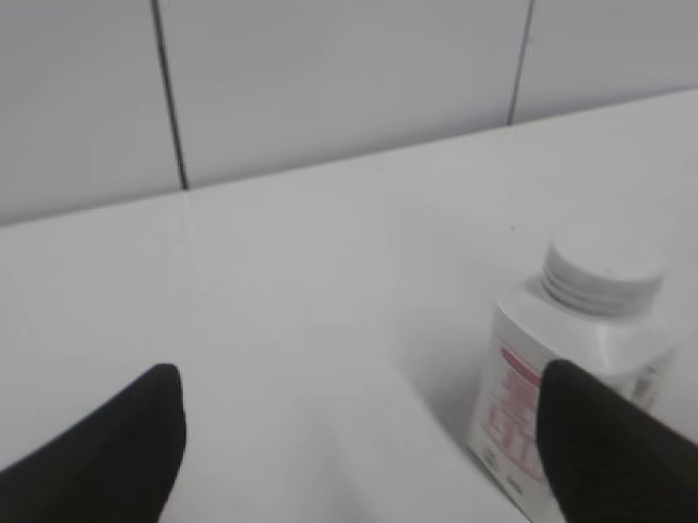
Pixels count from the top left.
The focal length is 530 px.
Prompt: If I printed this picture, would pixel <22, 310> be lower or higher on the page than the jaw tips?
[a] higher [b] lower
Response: a

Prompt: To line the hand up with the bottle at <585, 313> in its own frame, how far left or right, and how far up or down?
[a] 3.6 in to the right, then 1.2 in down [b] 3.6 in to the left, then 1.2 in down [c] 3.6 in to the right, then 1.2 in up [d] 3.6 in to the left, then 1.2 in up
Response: a

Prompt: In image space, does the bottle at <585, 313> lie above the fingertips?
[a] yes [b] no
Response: a

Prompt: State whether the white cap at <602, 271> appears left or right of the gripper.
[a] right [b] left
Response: a

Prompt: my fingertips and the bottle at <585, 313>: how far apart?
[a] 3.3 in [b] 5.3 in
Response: b

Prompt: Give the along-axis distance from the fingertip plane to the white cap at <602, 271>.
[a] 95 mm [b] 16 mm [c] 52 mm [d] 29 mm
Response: a

